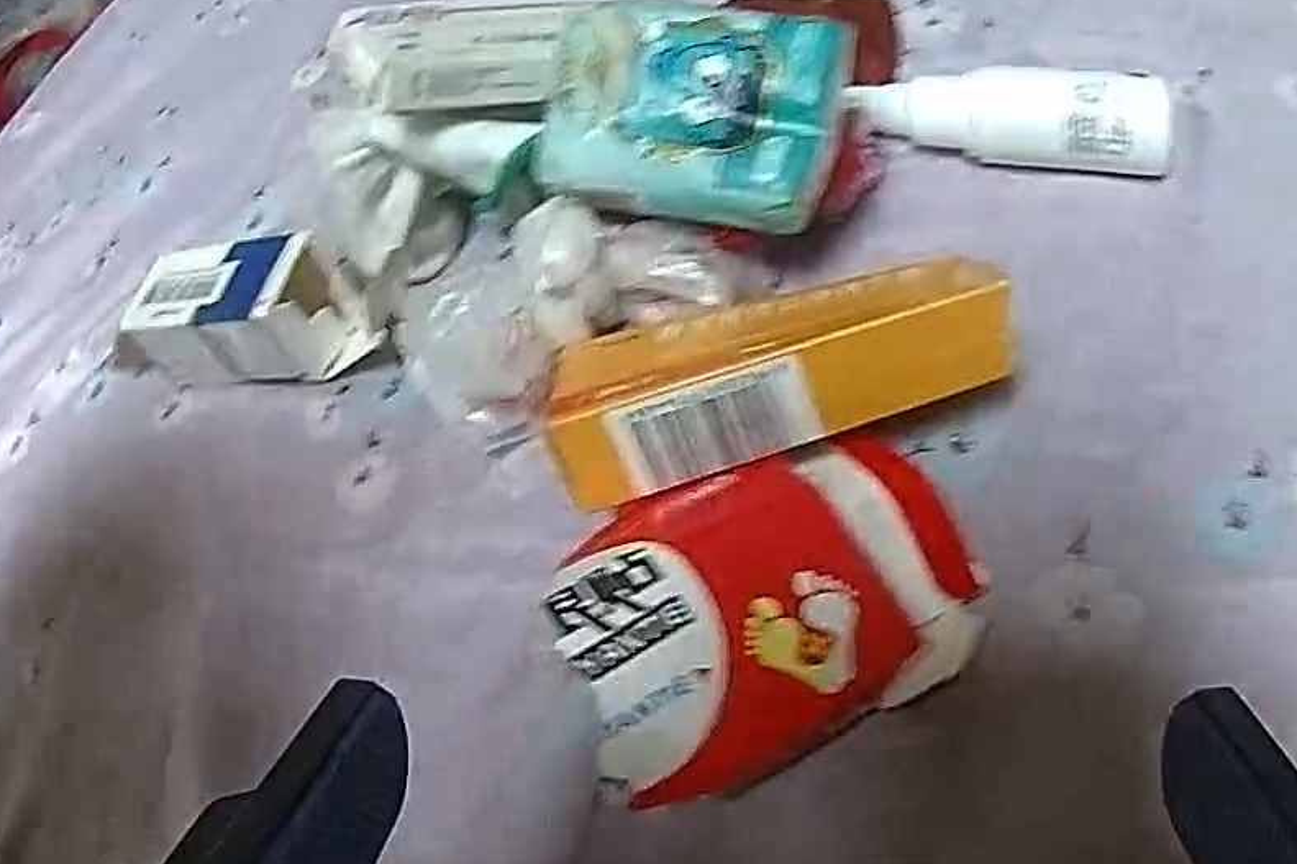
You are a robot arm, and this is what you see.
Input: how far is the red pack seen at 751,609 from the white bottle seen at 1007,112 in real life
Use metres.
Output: 0.164 metres
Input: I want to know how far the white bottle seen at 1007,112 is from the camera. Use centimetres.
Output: 27.5 centimetres
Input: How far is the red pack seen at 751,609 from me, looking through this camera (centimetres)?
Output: 19.5 centimetres
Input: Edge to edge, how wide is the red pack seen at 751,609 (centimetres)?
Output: 5.8 centimetres
